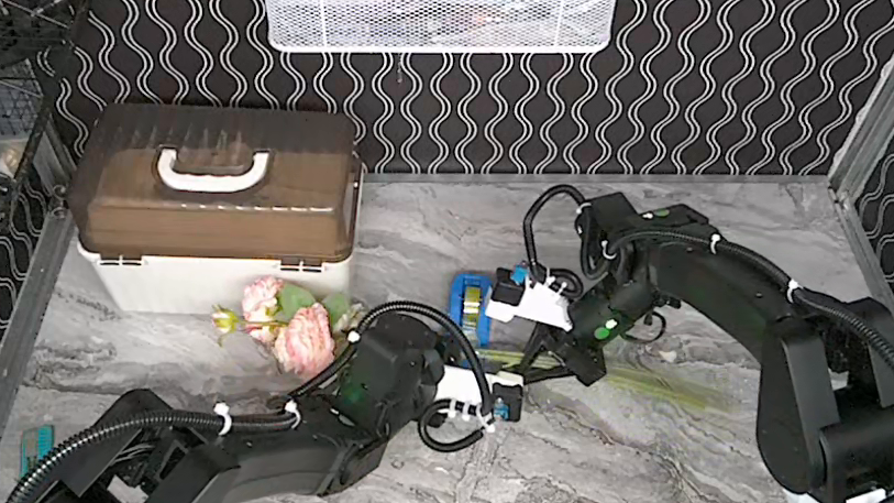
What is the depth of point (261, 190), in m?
0.937
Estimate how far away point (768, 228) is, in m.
1.173
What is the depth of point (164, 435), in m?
0.538
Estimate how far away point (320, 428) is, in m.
0.665
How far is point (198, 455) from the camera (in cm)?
50.3
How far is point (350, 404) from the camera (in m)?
0.741
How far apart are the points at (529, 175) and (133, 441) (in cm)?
87.1
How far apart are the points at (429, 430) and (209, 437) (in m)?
0.331
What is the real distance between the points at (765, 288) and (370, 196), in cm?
65.9
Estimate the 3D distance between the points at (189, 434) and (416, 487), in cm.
43.8
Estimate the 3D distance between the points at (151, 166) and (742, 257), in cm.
63.8
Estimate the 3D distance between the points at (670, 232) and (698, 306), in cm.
8.2
